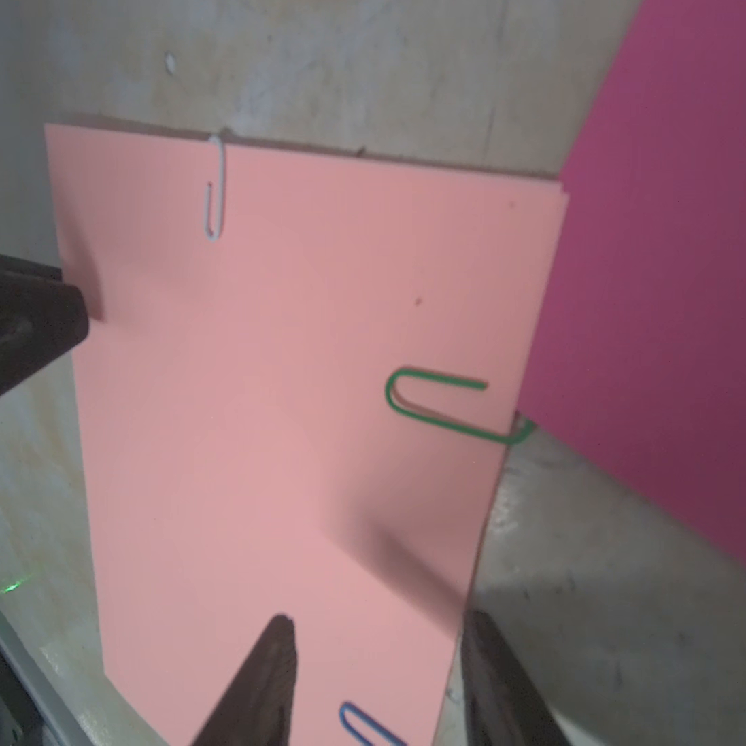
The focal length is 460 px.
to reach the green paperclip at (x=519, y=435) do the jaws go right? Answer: Yes
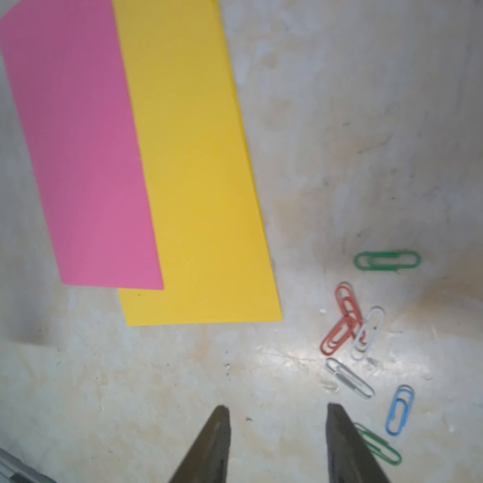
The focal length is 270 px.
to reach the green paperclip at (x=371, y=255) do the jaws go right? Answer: Yes
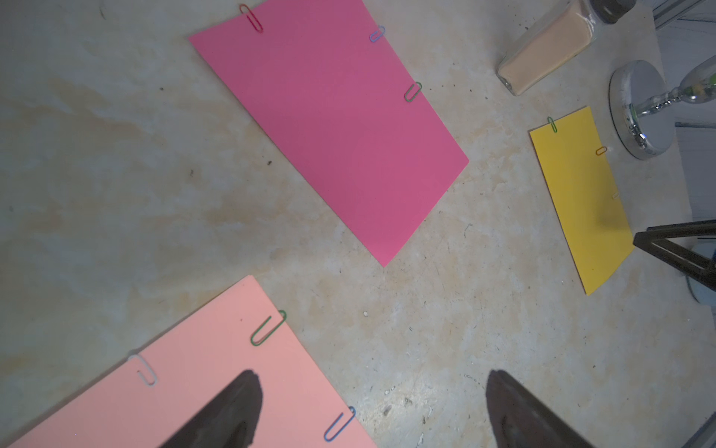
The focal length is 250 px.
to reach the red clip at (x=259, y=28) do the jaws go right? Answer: No
